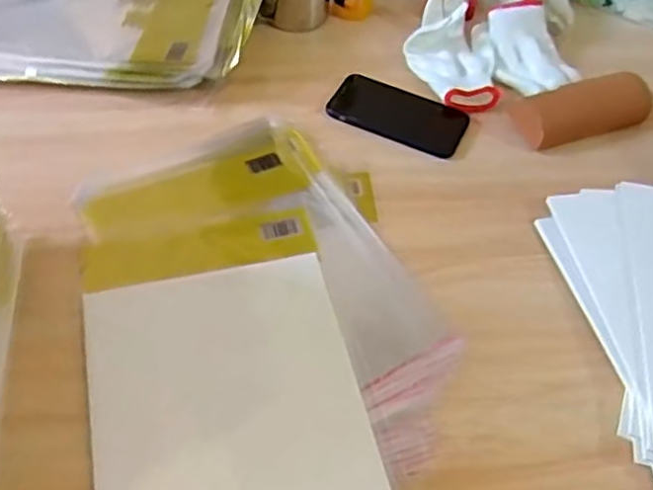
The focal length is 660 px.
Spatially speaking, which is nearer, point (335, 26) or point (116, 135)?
point (116, 135)

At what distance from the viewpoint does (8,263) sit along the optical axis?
55.0 centimetres

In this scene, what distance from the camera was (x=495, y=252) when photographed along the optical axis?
63.1 centimetres

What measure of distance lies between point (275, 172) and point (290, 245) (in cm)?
8.9

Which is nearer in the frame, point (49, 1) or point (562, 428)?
point (562, 428)

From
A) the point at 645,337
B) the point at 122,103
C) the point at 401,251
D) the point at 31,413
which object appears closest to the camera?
the point at 31,413

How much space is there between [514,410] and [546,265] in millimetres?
151

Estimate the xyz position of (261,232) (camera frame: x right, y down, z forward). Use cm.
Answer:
(-6.2, -1.2, 62.8)

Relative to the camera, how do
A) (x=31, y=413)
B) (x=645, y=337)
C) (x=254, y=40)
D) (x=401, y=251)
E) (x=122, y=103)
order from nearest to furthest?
1. (x=31, y=413)
2. (x=645, y=337)
3. (x=401, y=251)
4. (x=122, y=103)
5. (x=254, y=40)

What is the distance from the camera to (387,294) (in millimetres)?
602

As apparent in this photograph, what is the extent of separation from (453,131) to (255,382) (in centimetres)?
36.7

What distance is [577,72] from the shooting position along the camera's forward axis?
0.778 metres

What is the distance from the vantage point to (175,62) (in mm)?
720

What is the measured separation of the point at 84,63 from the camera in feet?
2.357

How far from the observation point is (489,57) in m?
0.781

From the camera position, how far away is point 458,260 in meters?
0.626

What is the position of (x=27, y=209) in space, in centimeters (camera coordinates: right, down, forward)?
(-27.6, -3.2, 60.5)

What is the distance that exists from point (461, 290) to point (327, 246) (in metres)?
0.131

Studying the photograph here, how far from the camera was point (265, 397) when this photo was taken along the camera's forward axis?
514 mm

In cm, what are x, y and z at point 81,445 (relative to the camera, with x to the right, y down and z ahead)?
(-18.3, 14.9, 49.0)

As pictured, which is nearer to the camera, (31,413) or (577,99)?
(31,413)

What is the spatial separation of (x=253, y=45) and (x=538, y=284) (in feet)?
1.415

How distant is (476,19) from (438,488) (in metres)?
0.602
